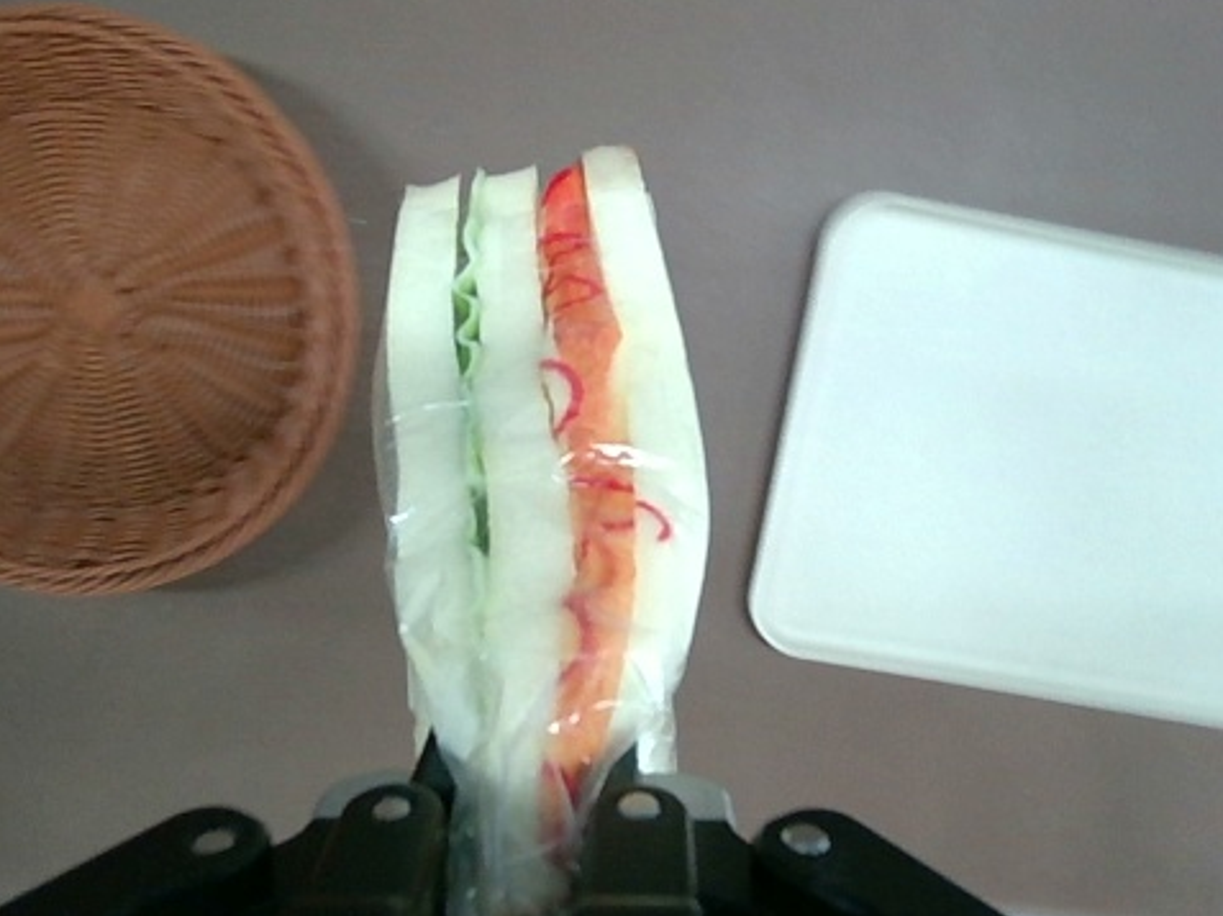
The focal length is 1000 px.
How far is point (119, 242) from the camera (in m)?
0.53
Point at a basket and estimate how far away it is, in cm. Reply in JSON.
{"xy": [75, 270], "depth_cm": 53.2}
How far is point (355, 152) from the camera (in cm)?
53.9
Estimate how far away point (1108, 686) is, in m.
0.59
